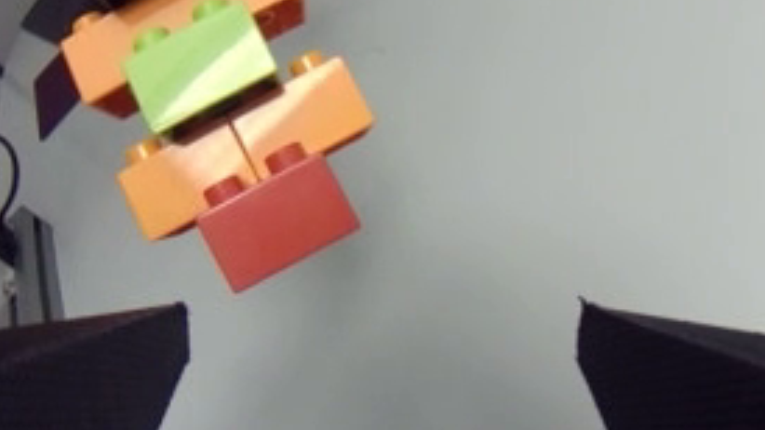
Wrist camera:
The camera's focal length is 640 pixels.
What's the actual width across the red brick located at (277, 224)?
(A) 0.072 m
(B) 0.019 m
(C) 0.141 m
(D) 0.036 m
(B) 0.019 m
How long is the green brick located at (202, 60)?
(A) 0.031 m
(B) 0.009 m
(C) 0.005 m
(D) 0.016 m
(A) 0.031 m
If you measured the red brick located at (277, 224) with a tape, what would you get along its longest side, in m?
0.031 m.
